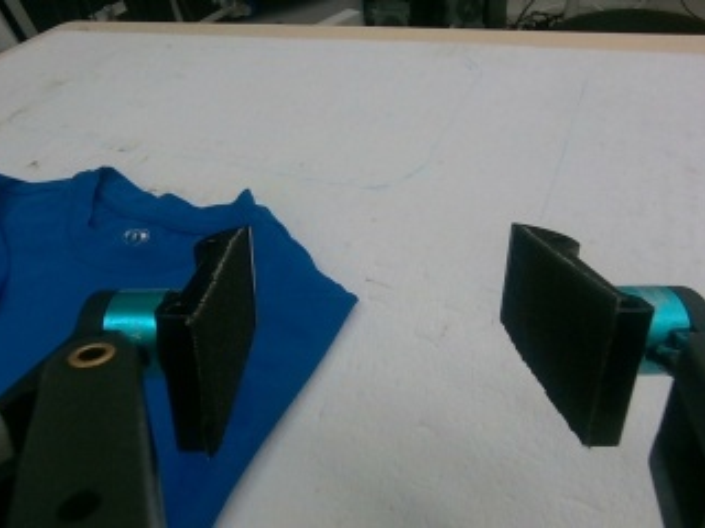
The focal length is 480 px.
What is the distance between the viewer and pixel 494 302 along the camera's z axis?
0.682ft

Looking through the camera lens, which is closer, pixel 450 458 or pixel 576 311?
pixel 576 311

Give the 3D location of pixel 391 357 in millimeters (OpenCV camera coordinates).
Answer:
(16, 38, 196)

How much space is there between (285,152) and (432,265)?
14.3 centimetres

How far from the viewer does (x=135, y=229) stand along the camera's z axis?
0.878 ft

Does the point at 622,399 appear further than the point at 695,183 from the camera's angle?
No

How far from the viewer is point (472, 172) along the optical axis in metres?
0.274

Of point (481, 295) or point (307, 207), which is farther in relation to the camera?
point (307, 207)

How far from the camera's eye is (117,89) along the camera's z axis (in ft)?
1.469

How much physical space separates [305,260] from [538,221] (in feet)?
0.381

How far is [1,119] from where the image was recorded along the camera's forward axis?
0.442 metres

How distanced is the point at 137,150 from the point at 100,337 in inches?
12.71

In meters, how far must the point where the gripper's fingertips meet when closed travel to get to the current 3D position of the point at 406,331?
0.096

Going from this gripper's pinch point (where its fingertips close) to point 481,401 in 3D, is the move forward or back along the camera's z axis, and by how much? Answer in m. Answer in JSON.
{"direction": "forward", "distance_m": 0.065}

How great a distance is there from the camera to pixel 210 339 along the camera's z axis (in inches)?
3.14

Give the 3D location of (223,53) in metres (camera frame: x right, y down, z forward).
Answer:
(-0.128, -0.209, 0.468)

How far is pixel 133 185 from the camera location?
31.2cm

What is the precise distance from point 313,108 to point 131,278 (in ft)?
0.612

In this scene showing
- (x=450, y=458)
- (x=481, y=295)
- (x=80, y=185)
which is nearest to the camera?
(x=450, y=458)

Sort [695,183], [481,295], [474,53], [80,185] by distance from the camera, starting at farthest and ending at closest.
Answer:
[474,53] → [80,185] → [695,183] → [481,295]

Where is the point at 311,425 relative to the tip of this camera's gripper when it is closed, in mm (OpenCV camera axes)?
(-19, 55, 67)

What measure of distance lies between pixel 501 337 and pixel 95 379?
0.164 meters

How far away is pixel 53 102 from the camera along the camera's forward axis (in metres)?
0.450

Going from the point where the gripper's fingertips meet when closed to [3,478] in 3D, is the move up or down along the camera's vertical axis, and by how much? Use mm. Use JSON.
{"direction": "down", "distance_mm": 19}

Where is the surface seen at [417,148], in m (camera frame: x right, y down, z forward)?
(0.040, -0.072, 0.298)

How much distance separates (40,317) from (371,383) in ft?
0.577

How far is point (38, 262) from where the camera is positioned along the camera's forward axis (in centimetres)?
27.1
